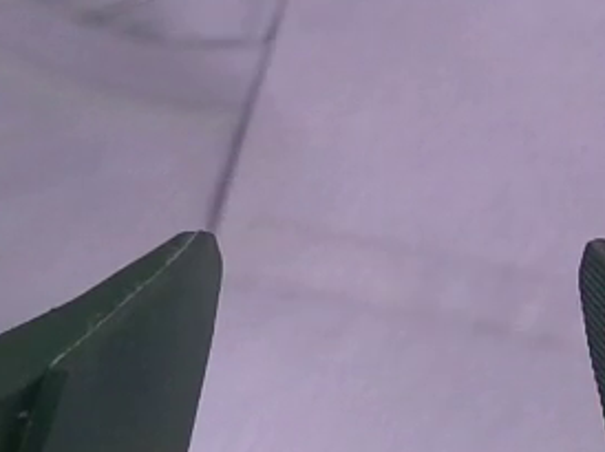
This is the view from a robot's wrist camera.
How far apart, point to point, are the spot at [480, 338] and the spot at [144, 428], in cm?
20

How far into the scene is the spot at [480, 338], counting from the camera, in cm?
30

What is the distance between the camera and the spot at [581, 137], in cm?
29

